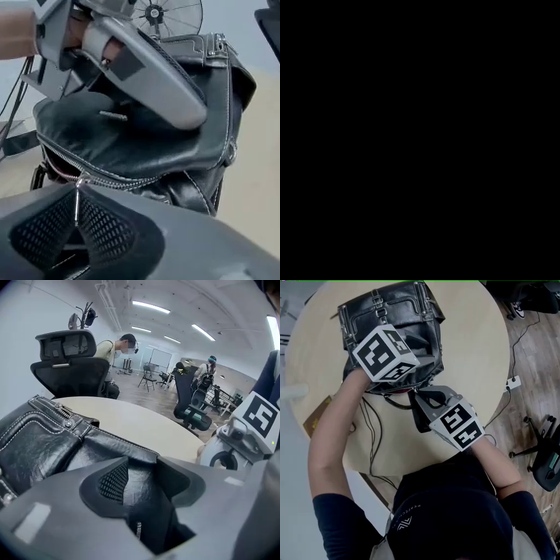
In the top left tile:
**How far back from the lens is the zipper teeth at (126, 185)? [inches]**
Estimated at 5.1 in.

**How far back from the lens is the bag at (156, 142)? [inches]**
Estimated at 5.3 in.

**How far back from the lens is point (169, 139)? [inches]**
Estimated at 5.2 in.

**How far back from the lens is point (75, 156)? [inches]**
Estimated at 5.5 in.

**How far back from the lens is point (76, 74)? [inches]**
Estimated at 4.8 in.

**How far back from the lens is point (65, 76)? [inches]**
Estimated at 4.7 in.

